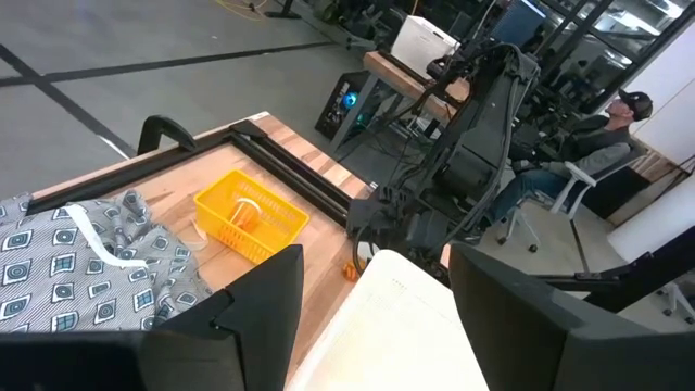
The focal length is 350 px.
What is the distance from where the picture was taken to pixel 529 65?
482mm

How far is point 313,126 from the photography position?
114.01 inches

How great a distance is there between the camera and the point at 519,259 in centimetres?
282.3

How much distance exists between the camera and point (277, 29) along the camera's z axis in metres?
4.20

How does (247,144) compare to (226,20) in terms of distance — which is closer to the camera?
(247,144)

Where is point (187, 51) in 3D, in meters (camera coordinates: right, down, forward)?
(-1.297, -1.179, 2.787)

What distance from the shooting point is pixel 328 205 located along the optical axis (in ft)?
2.35

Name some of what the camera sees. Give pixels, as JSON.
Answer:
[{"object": "person", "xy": [608, 141]}]

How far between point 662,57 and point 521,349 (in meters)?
5.01

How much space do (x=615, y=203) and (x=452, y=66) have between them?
12.226ft

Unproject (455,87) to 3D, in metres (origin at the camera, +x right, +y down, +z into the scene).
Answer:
(0.595, -0.628, 1.971)

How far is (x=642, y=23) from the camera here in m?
3.72

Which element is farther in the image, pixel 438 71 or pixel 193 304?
pixel 438 71

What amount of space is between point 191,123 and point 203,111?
184mm

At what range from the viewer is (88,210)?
396 millimetres

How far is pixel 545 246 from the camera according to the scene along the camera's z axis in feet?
10.64

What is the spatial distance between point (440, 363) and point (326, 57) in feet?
14.61

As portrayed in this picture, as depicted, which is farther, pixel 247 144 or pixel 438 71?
pixel 438 71
